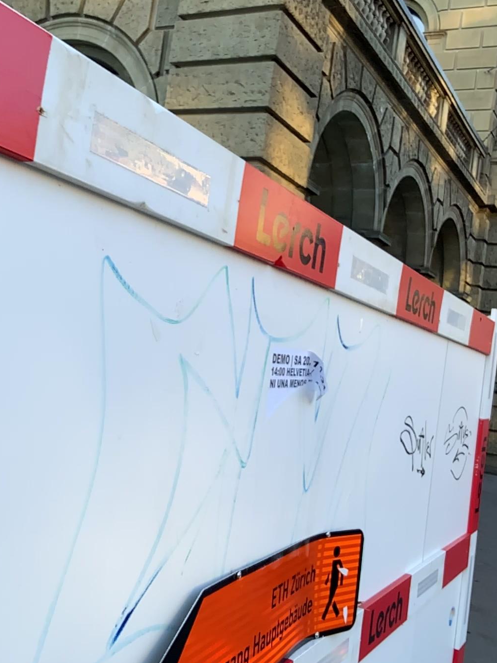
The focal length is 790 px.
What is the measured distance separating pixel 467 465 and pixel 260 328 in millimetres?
2213

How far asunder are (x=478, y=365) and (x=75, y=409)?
2531 millimetres

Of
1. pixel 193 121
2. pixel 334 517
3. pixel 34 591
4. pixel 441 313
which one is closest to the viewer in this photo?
pixel 34 591

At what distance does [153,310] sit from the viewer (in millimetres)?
1178

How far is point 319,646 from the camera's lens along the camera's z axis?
1.96 metres

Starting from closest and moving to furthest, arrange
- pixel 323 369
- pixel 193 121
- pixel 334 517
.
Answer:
pixel 193 121, pixel 323 369, pixel 334 517

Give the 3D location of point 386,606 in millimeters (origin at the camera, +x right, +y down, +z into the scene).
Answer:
(385, 768, 2266)

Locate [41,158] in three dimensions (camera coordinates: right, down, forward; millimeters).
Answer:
(-238, -199, 895)

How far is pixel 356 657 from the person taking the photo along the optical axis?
2.23 meters

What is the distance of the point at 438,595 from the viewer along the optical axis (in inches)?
127

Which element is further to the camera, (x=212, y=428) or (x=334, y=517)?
(x=334, y=517)

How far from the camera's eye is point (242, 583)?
1511 millimetres

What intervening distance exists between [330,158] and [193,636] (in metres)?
1.00

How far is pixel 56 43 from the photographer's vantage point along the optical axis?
917 millimetres

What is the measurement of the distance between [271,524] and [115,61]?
99 centimetres

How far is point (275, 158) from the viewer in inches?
58.5

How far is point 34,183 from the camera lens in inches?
36.2

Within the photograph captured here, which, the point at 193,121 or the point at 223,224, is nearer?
the point at 193,121

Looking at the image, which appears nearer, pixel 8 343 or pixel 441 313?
pixel 8 343

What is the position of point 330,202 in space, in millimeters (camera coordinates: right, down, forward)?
(179, -281, 1718)

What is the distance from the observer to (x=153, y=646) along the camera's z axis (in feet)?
4.11

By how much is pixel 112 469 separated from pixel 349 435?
39.2 inches

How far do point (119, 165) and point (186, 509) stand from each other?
59cm
